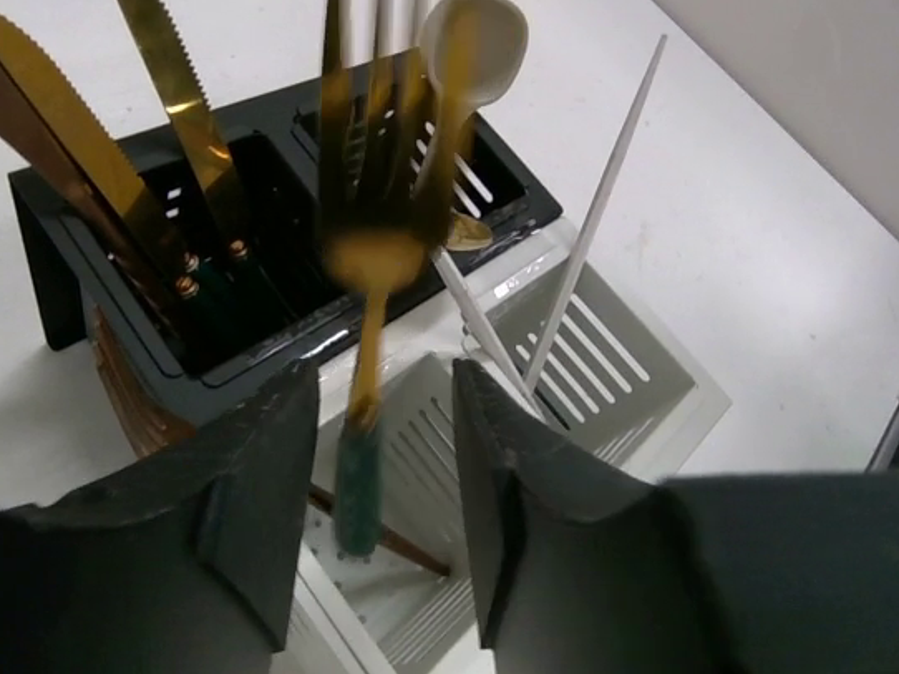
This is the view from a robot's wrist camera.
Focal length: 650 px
Along the gripper's forward direction, how far do the fingertips have left to the gold knife at x=153, y=27?
112 millimetres

Would the gripper have to move left or right to meet the gold knife at x=153, y=27?
Left

